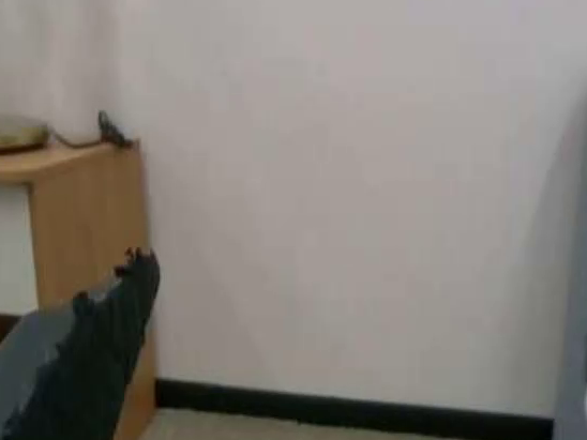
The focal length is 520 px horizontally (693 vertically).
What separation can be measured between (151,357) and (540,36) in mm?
886

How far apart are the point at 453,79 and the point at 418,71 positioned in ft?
0.209

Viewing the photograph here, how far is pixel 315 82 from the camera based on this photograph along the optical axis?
0.977 meters

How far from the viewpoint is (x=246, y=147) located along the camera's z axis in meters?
1.020

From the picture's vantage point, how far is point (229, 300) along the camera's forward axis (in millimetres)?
1073

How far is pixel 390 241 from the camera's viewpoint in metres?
0.992

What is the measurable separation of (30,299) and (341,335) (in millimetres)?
551

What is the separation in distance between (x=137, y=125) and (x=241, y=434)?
1.657 ft

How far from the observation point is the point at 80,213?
852 mm

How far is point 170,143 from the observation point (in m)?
1.050

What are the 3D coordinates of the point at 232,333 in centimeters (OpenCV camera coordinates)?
(-12.4, 17.8, 108.2)

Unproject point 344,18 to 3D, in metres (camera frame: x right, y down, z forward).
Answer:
(0.093, -0.269, 0.949)

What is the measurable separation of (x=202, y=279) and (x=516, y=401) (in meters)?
0.659

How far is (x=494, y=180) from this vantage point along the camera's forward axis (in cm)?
93.8

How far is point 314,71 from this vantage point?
975mm

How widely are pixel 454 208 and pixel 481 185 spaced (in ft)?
0.186

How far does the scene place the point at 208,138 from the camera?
103.2cm

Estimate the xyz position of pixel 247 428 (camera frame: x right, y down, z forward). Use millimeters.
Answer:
(-93, 324, 1064)
